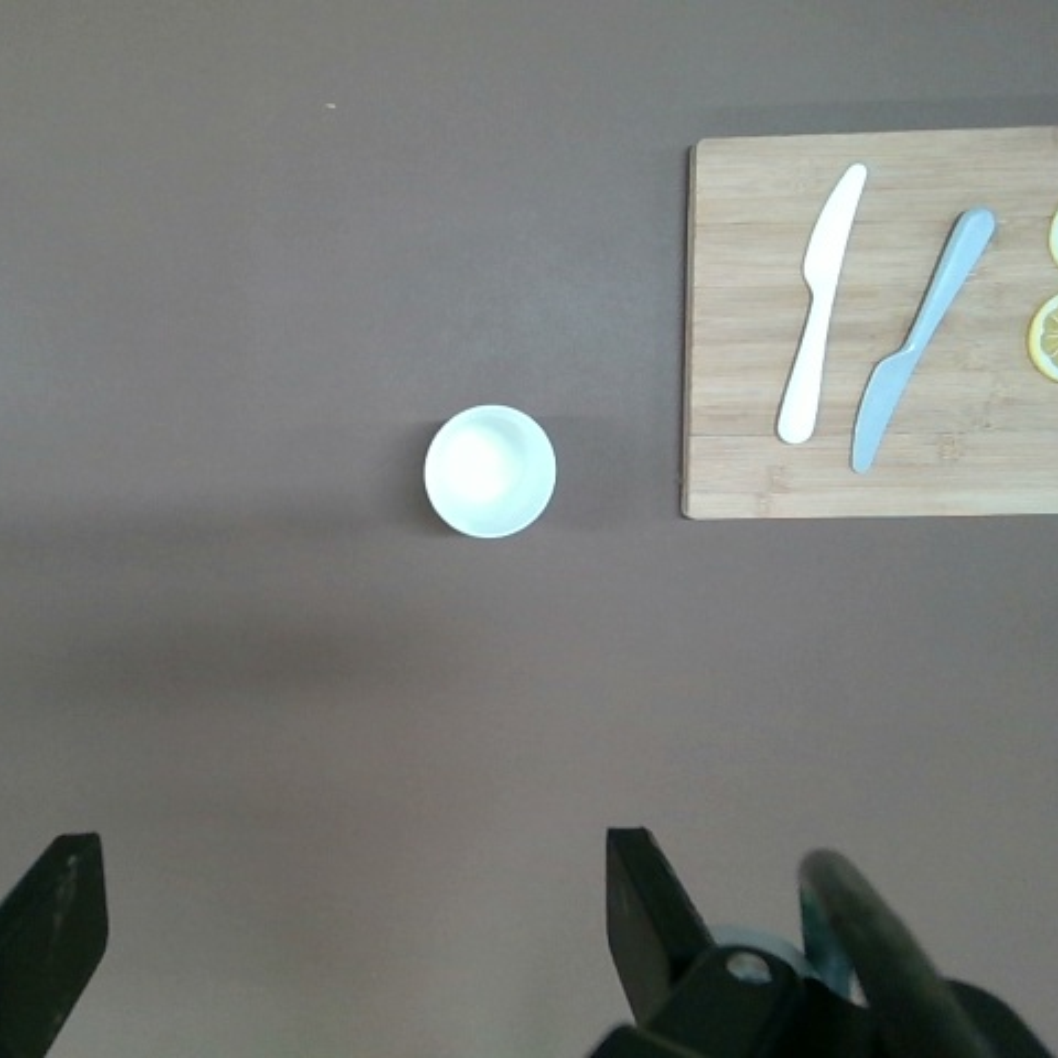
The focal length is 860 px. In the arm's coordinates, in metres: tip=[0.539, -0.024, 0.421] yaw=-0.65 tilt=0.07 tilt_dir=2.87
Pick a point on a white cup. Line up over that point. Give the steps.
White cup: at (490, 463)
Where the gripper would land: (427, 532)
Gap right in the image ≈ 0.042 m
Gap up in the image ≈ 0.047 m
Image right, in the arm's axes = (cos(yaw), sin(yaw)) = (cos(-0.65), sin(-0.65)) = (0.796, -0.605)
Image up, in the arm's axes = (-sin(yaw), cos(yaw)) = (0.605, 0.796)
Move = gap right × image right + gap up × image up = 0.042 × (0.796, -0.605) + 0.047 × (0.605, 0.796) = (0.062, 0.012) m
Target = tip + move = (0.539, -0.024) + (0.062, 0.012) = (0.601, -0.012) m
Length of the move = √(0.062² + 0.012²) = 0.063 m
Lined up to begin with (within 0.02 m)? 0.063 ≥ 0.02, so no
